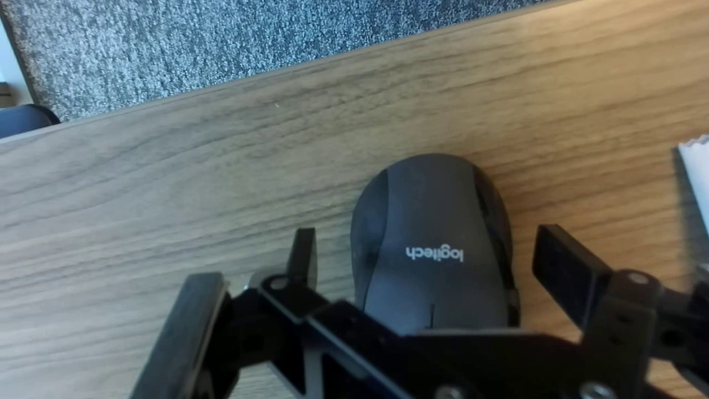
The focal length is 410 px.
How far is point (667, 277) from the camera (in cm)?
17.3
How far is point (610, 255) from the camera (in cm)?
17.4
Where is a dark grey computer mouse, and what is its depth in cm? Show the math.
Location: (429, 236)
Edges: (351, 248), (511, 237)
Apparent span = √((511 − 351)² + (248 − 237)²) = 160 px
Actual span ≈ 6.3 cm
Distance = focal length × actual span / apparent span = 410 × 6.3 / 160 = 16.1 cm
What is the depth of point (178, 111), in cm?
18.2
